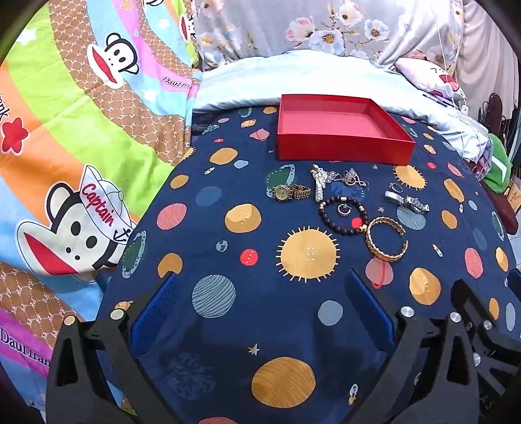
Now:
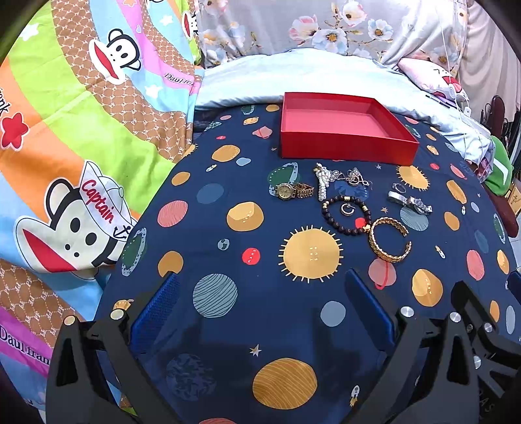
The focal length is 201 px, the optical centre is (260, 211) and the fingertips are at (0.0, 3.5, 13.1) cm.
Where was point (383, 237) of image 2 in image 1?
[380, 237]
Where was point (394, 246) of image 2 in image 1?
[391, 245]
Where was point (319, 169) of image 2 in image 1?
[315, 170]
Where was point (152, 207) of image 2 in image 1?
[152, 210]
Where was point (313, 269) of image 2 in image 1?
[310, 269]
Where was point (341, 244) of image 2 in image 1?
[338, 244]
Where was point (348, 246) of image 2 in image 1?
[345, 246]
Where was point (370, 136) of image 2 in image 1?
[366, 137]
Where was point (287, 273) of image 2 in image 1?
[285, 273]
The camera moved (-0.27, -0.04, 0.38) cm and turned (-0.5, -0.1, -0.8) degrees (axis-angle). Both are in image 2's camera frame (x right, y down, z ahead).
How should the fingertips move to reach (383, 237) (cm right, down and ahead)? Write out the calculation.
In image 1: (380, 237)
Lens distortion: too large to triangulate
Depth ~ 20.6 cm
Right of the camera ~ 14.7 cm
Down from the camera ~ 3.1 cm
From the fingertips = (right, down, depth) - fingertips = (14.7, 3.1, 20.6) - (0.0, 3.5, 13.1) = (14.7, -0.4, 7.5) cm
Between the fingers? no
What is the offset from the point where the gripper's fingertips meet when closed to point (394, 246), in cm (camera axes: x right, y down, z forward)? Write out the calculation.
In image 1: (391, 245)
Lens distortion: too large to triangulate
Depth ~ 19.6 cm
Right of the camera ~ 15.8 cm
Down from the camera ~ 4.0 cm
From the fingertips = (right, down, depth) - fingertips = (15.8, 4.0, 19.6) - (0.0, 3.5, 13.1) = (15.8, 0.5, 6.5) cm
Between the fingers? no
